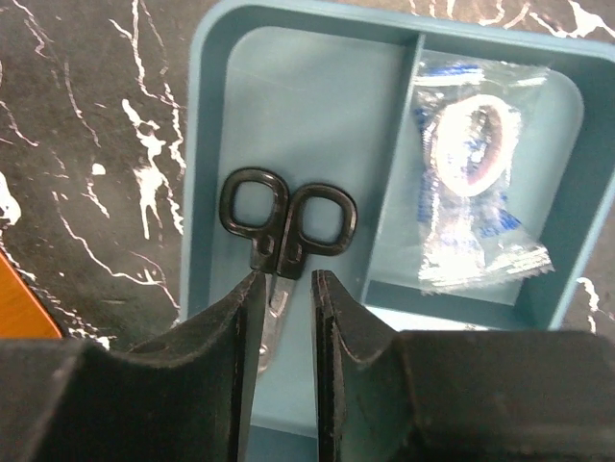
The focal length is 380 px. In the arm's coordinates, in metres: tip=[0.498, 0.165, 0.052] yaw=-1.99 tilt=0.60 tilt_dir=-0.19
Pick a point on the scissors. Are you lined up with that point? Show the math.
Scissors: at (281, 243)
Spot straight below the gripper: (298, 253)
Error right in the image ≈ -0.007 m
Error up in the image ≈ 0.004 m
Image right, in the arm's axes = (cos(yaw), sin(yaw)) = (cos(-1.99), sin(-1.99)) = (-0.407, -0.913)
Image up, in the arm's axes = (-sin(yaw), cos(yaw)) = (0.913, -0.407)
Move = error right × image right + error up × image up = -0.007 × (-0.407, -0.913) + 0.004 × (0.913, -0.407) = (0.007, 0.005) m
Target = tip + move = (0.498, 0.165) + (0.007, 0.005) = (0.505, 0.170) m
Distance to move = √(0.007² + 0.005²) = 0.009 m
Lined up (within 0.02 m)? 0.009 < 0.02, so yes
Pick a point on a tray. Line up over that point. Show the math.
Tray: at (300, 90)
Spot straight below the gripper: (298, 253)
Error right in the image ≈ 0.000 m
Error up in the image ≈ 0.071 m
Image right, in the arm's axes = (cos(yaw), sin(yaw)) = (cos(-1.99), sin(-1.99)) = (-0.407, -0.913)
Image up, in the arm's axes = (-sin(yaw), cos(yaw)) = (0.913, -0.407)
Move = error right × image right + error up × image up = 0.000 × (-0.407, -0.913) + 0.071 × (0.913, -0.407) = (0.065, -0.029) m
Target = tip + move = (0.498, 0.165) + (0.065, -0.029) = (0.563, 0.136) m
Distance to move = √(0.065² + (-0.029)²) = 0.071 m
Lined up before moving (within 0.02 m)? 0.071 ≥ 0.02, so no
